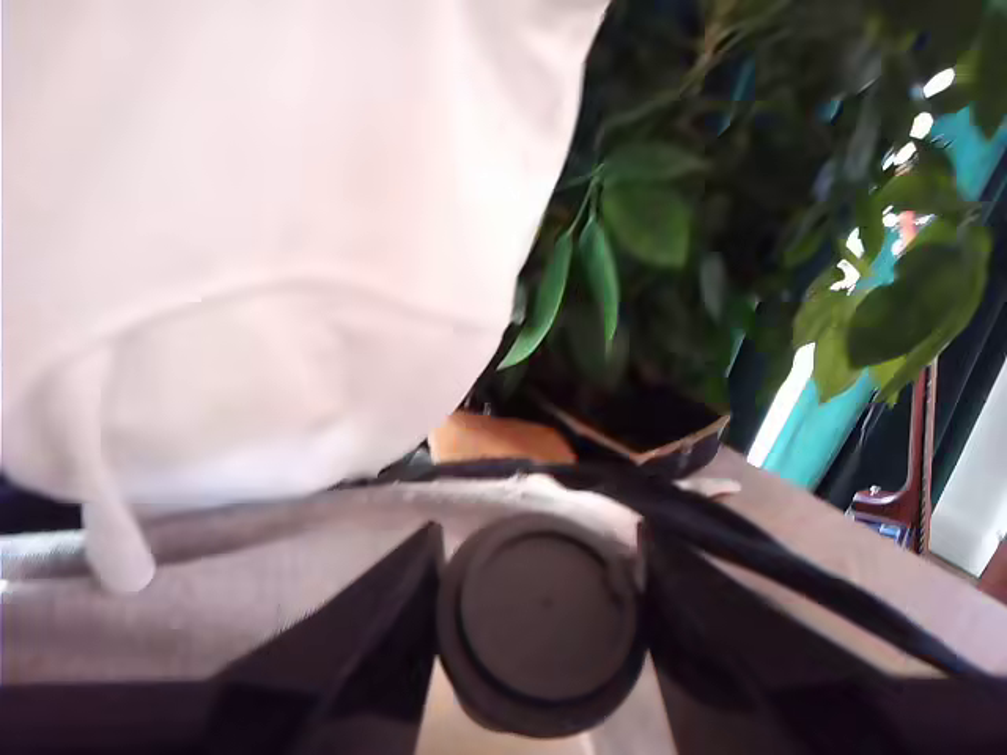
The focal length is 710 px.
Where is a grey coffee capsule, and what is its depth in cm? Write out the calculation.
Location: (543, 618)
Endpoints: (437, 636), (641, 617)
Span in the image = √((641 − 437)² + (636 − 617)²) = 205 px
Physical span ≈ 3.2 cm
Distance from the camera = focal length × physical span ÷ span in the image = 710 × 3.2 ÷ 205 = 11.1 cm
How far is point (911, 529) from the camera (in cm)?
91.2
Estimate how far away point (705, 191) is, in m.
0.363
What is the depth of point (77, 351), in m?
0.222
